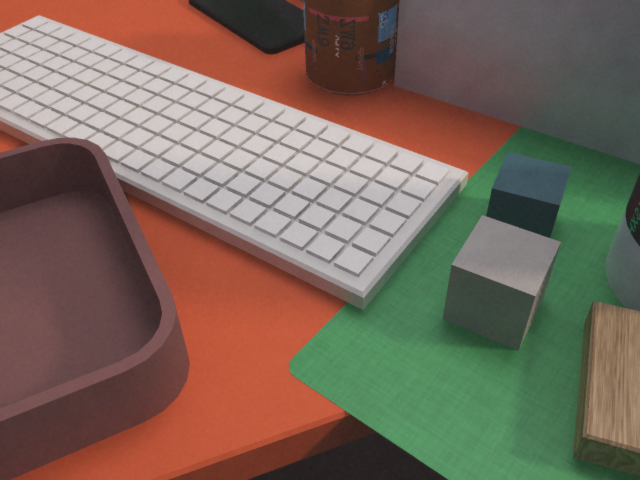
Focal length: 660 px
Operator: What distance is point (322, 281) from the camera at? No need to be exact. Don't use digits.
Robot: fifteen inches
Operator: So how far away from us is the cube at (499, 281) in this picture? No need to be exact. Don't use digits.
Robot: thirteen inches
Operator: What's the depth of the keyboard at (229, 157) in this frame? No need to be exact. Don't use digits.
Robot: seventeen inches
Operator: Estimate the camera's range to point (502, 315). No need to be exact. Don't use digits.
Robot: thirteen inches
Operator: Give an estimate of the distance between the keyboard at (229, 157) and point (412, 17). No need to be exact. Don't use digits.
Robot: seven inches
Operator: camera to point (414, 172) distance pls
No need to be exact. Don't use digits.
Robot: seventeen inches
